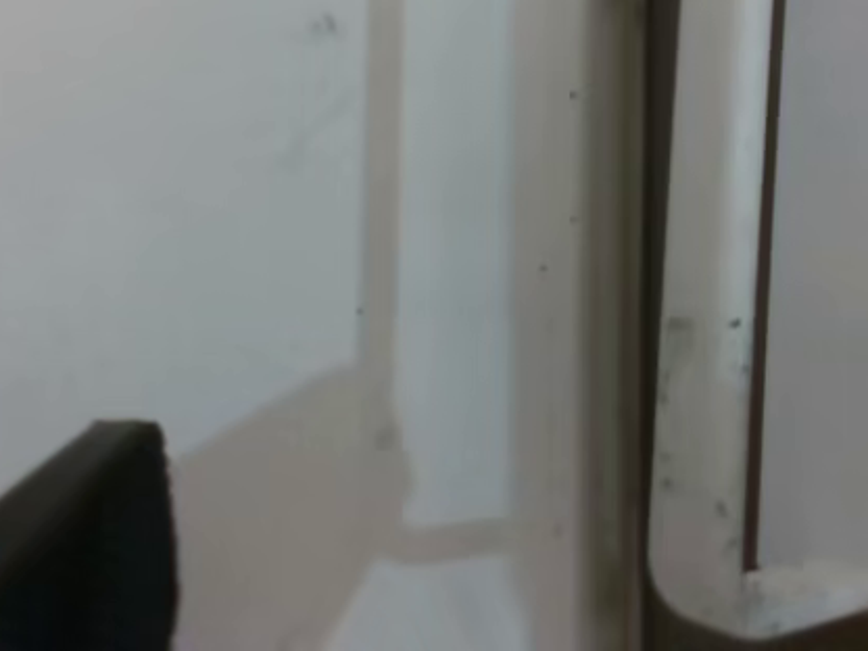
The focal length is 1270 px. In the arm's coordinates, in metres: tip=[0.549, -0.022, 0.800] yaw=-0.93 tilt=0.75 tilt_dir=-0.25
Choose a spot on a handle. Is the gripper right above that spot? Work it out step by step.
Handle: at (748, 468)
Going straight down, the gripper lands at: (245, 387)
Gap right in the picture ≈ 0.031 m
Gap up in the picture ≈ -0.005 m
Picture right, in the arm's axes = (cos(yaw), sin(yaw)) = (cos(-0.93), sin(-0.93)) = (0.598, -0.802)
Picture up, in the arm's axes = (-sin(yaw), cos(yaw)) = (0.802, 0.598)
Move = gap right × picture right + gap up × picture up = 0.031 × (0.598, -0.802) + (-0.005) × (0.802, 0.598) = (0.015, -0.028) m
Target = tip + move = (0.549, -0.022) + (0.015, -0.028) = (0.564, -0.050) m
Distance to move = √(0.015² + (-0.028)²) = 0.032 m
Lined up (within 0.02 m)? 0.032 ≥ 0.02, so no
